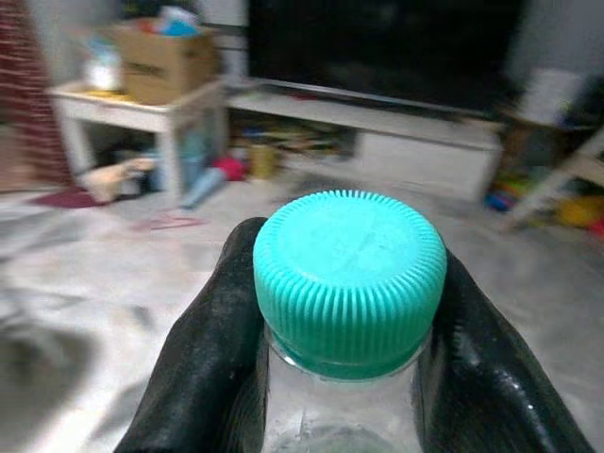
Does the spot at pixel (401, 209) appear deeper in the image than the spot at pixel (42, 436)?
No.

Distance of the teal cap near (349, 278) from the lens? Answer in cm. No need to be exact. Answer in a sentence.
The teal cap near (349, 278) sits about 6 cm away.

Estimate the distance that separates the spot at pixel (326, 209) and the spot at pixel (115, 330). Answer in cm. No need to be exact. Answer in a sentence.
The distance is about 112 cm.

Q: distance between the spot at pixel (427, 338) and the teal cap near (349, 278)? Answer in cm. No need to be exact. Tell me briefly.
Somewhere around 2 cm.

